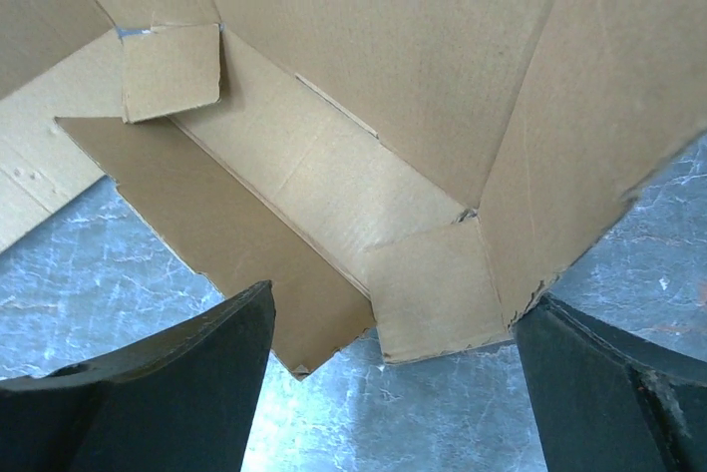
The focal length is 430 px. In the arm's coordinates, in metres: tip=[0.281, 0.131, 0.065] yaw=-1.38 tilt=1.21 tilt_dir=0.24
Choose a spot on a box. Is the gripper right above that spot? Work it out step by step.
Box: at (382, 154)
Where the gripper would land: (406, 311)
Error right in the image ≈ -0.011 m
Error up in the image ≈ 0.080 m
Image right, in the arm's axes = (cos(yaw), sin(yaw)) = (cos(-1.38), sin(-1.38)) = (0.190, -0.982)
Image up, in the arm's axes = (-sin(yaw), cos(yaw)) = (0.982, 0.190)
Move = error right × image right + error up × image up = -0.011 × (0.190, -0.982) + 0.080 × (0.982, 0.190) = (0.076, 0.026) m
Target = tip + move = (0.281, 0.131) + (0.076, 0.026) = (0.357, 0.157) m
Distance to move = √(0.076² + 0.026²) = 0.080 m
Lined up (within 0.02 m)? 0.080 ≥ 0.02, so no
